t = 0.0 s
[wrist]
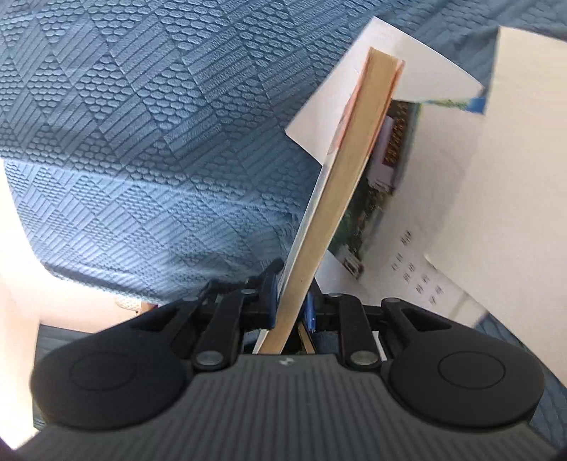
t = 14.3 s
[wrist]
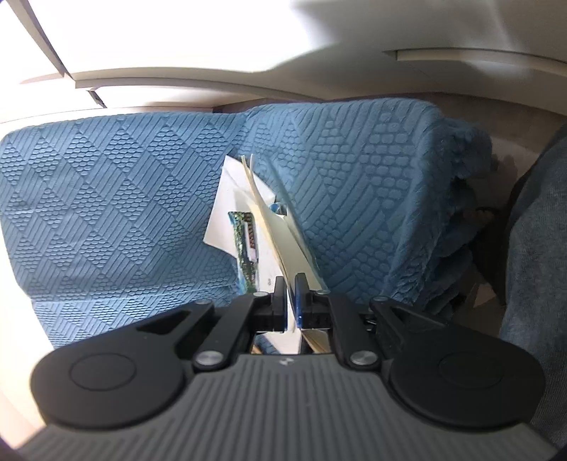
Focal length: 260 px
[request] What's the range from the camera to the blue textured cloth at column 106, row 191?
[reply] 37.1 centimetres
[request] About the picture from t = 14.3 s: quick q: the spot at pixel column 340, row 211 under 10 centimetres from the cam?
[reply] no
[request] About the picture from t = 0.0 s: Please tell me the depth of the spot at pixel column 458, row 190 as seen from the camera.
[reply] 15.5 centimetres
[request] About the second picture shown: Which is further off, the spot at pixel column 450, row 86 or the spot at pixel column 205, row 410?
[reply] the spot at pixel column 450, row 86
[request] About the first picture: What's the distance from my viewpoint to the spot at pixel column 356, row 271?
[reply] 24.5 centimetres
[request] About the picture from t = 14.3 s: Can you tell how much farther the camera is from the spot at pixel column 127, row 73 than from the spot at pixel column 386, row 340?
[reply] 29.9 centimetres
